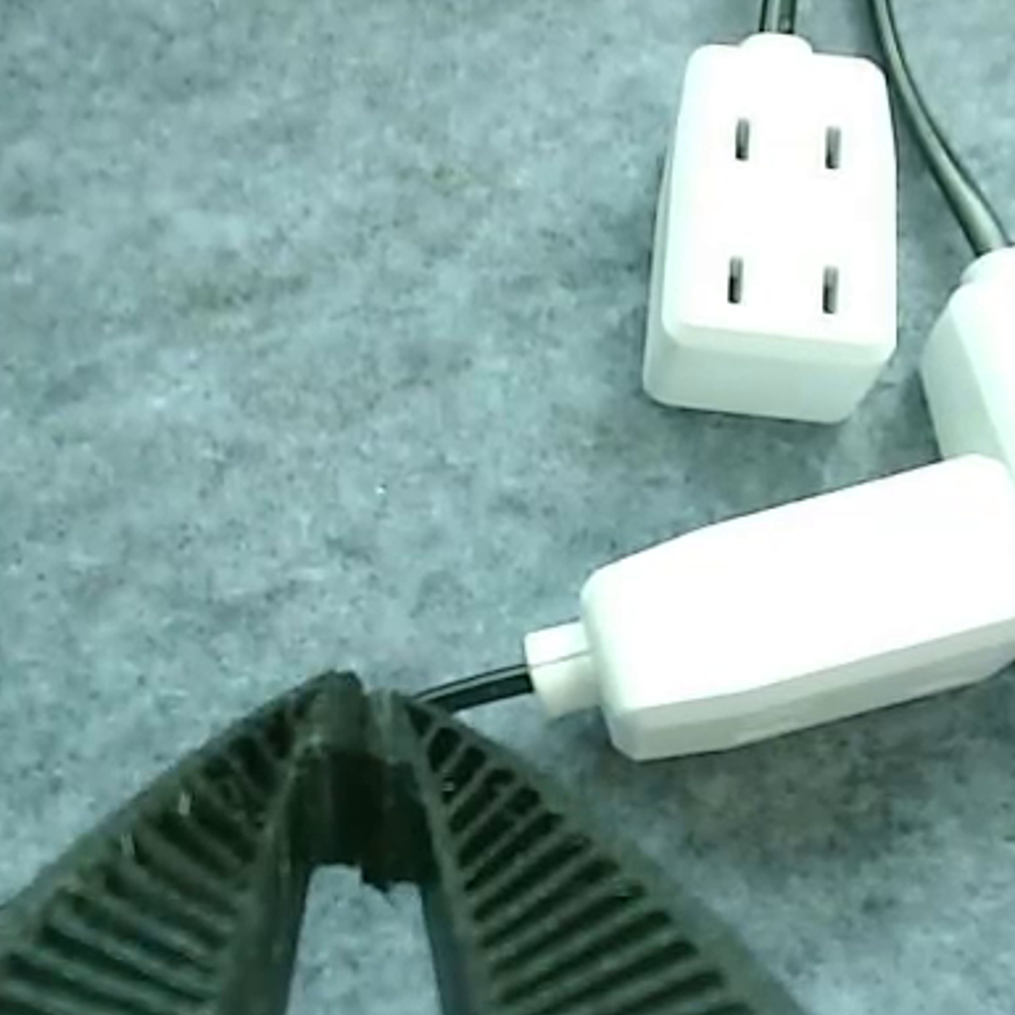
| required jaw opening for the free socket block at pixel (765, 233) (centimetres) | 3.0 |
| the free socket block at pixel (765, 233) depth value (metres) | 0.153 |
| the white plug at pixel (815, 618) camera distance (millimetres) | 128 |
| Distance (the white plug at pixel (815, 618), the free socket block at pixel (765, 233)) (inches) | 2.1 |
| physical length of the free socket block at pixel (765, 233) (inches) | 2.1 |
